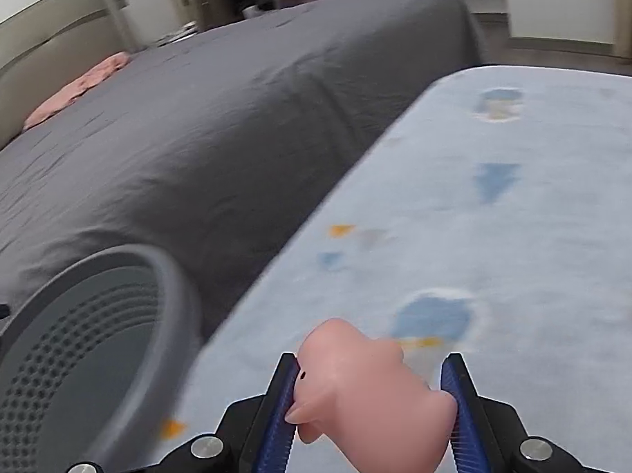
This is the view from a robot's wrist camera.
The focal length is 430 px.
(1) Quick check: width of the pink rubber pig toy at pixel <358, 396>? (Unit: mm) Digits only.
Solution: 28
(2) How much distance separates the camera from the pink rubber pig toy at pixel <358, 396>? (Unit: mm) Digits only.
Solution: 95
